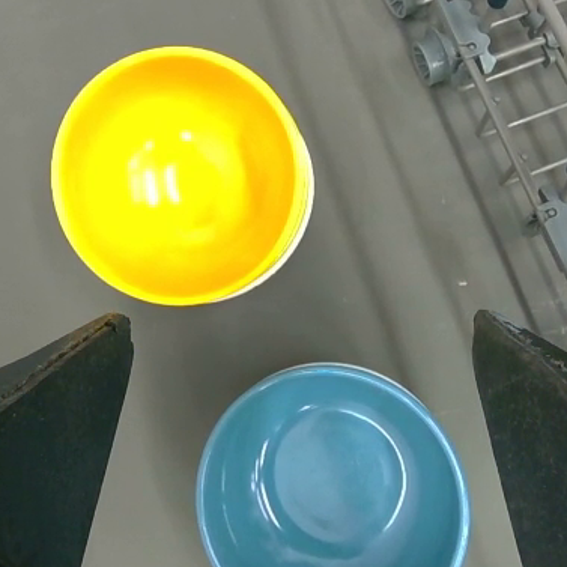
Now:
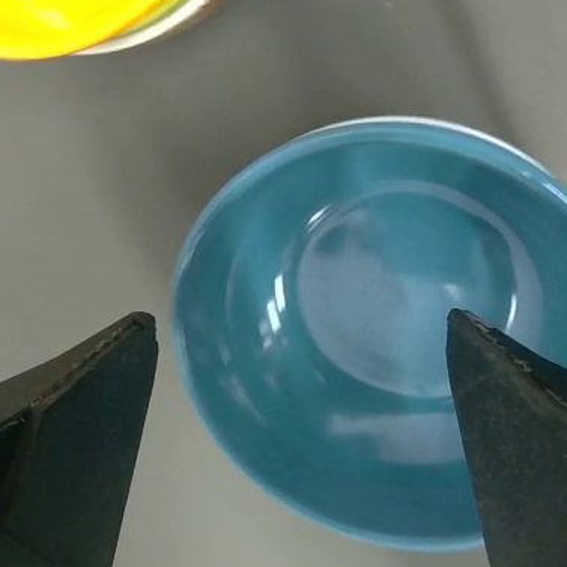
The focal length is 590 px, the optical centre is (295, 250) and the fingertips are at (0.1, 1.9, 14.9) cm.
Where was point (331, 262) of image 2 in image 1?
[297, 448]
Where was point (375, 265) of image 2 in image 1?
[322, 454]
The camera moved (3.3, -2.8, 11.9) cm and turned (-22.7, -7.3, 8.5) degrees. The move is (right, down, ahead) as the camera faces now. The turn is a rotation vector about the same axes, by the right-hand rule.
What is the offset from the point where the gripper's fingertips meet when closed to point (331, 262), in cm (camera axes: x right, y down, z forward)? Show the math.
Same point in image 1: (297, 448)
Lens distortion: small
With the camera's turn undone = (297, 448) rotated by (22.7, 7.3, -8.5) degrees = (383, 201)
Disparity in y = 201 - 262 = -61 px
Pixels from centre = 201 - 250 = -49 px
Depth = (focal length · move down - pixels from centre · move ahead) / disparity = (590 · (-2.8) - (-49) · 11.9) / (-61) = (-1652 - (-583.1)) / (-61) = -1068.9 / (-61) = 17.5 cm
Right of the camera = (x - centre x) · depth / focal length = (331 - 295) · 17.5 / 590 = 1.1 cm
Down from the camera = (y - centre y) · depth / focal length = (262 - 250) · 17.5 / 590 = 0.4 cm
Offset = (right, down, depth) - fingertips = (1.1, 0.4, 17.5) - (0.1, 1.9, 14.9) = (1.0, -1.5, 2.6) cm
Between the fingers? no
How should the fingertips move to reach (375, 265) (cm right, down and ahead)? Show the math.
Same point in image 1: (322, 454)
Lens distortion: small
With the camera's turn undone = (322, 454) rotated by (22.7, 7.3, -8.5) degrees = (407, 203)
Disparity in y = 203 - 265 = -62 px
Pixels from centre = 203 - 250 = -47 px
Depth = (focal length · move down - pixels from centre · move ahead) / disparity = (590 · (-2.8) - (-47) · 11.9) / (-62) = (-1652 - (-559.3)) / (-62) = -1092.7 / (-62) = 17.6 cm
Right of the camera = (x - centre x) · depth / focal length = (375 - 295) · 17.6 / 590 = 2.4 cm
Down from the camera = (y - centre y) · depth / focal length = (265 - 250) · 17.6 / 590 = 0.4 cm
Offset = (right, down, depth) - fingertips = (2.4, 0.4, 17.6) - (0.1, 1.9, 14.9) = (2.3, -1.5, 2.7) cm
Between the fingers? no
